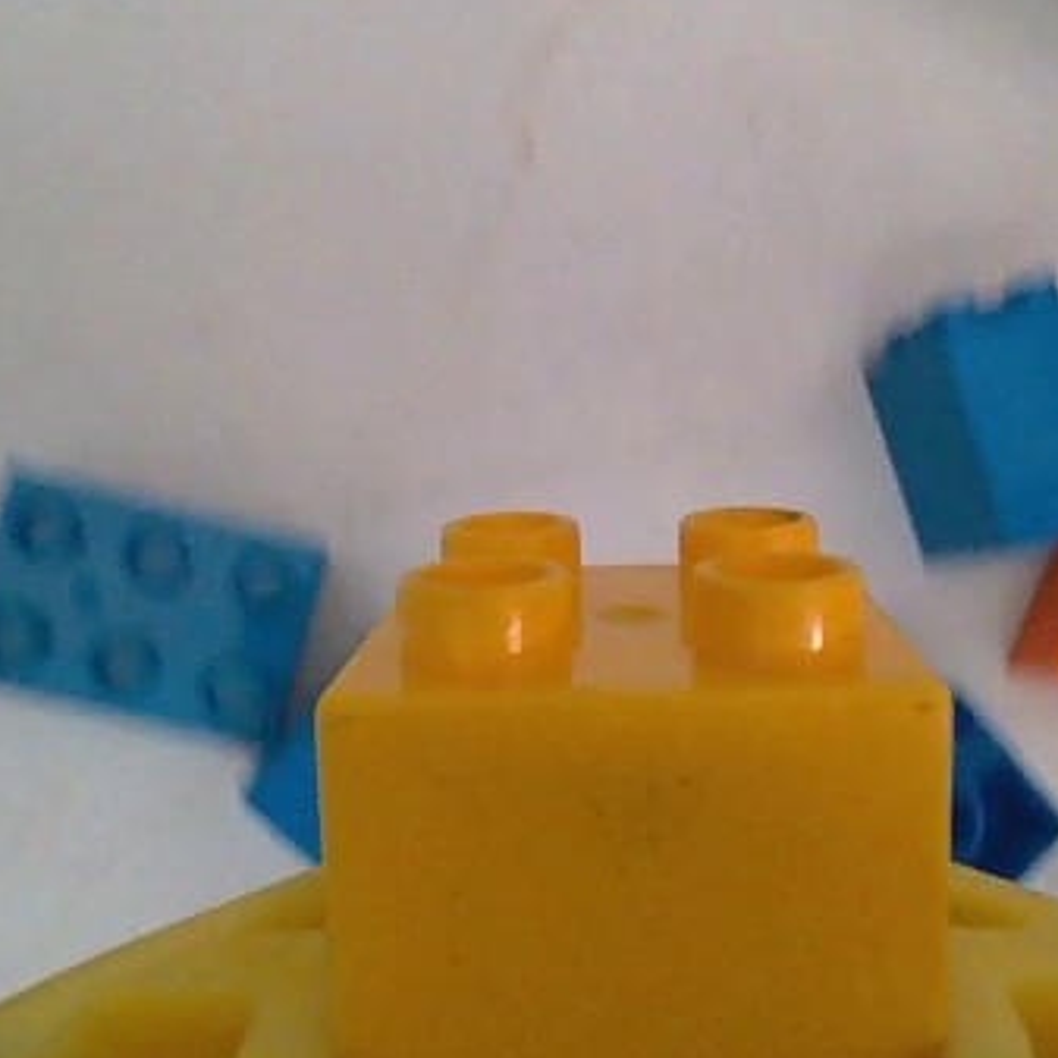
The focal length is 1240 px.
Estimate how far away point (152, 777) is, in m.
0.196
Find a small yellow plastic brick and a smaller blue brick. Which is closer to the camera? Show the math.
Small yellow plastic brick: pixel (638, 802), depth ≈ 6.1 cm
Smaller blue brick: pixel (1009, 824), depth ≈ 20.4 cm
Depths: 6.1 < 20.4
Closer: small yellow plastic brick
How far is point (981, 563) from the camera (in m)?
0.231
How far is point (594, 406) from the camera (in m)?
0.219
